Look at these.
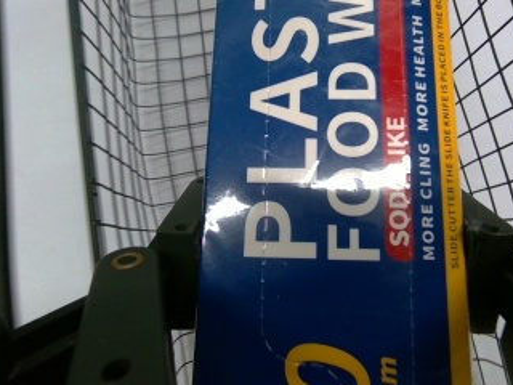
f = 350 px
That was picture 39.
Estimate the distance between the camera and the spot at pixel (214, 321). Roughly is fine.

The distance between the camera and the spot at pixel (214, 321) comes out to 7 centimeters.

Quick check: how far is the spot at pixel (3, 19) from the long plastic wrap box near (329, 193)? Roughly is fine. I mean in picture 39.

The vector from the spot at pixel (3, 19) to the long plastic wrap box near (329, 193) has a length of 25 centimeters.

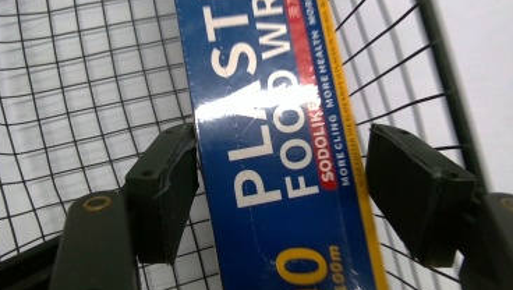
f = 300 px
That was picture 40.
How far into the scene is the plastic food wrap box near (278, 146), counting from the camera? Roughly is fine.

Relative to the camera, the plastic food wrap box near (278, 146) sits at a depth of 8 centimeters.

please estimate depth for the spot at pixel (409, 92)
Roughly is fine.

The distance between the camera and the spot at pixel (409, 92) comes out to 17 centimeters.

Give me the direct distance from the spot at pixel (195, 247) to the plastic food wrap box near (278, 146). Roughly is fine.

The distance separating the spot at pixel (195, 247) and the plastic food wrap box near (278, 146) is roughly 10 centimeters.

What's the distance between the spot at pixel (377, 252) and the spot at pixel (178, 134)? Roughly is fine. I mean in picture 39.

Between the spot at pixel (377, 252) and the spot at pixel (178, 134), the distance is 15 centimeters.

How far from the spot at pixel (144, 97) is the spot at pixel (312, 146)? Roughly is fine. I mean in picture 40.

Going straight from the spot at pixel (312, 146) to the spot at pixel (144, 97) covers 11 centimeters.

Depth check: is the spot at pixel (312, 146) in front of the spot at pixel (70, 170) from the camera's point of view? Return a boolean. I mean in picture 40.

True

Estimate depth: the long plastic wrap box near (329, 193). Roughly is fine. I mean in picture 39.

The depth of the long plastic wrap box near (329, 193) is 7 centimeters.

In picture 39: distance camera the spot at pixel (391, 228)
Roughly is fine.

The spot at pixel (391, 228) is at a depth of 7 centimeters.

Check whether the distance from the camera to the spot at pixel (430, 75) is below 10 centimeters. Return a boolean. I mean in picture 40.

False

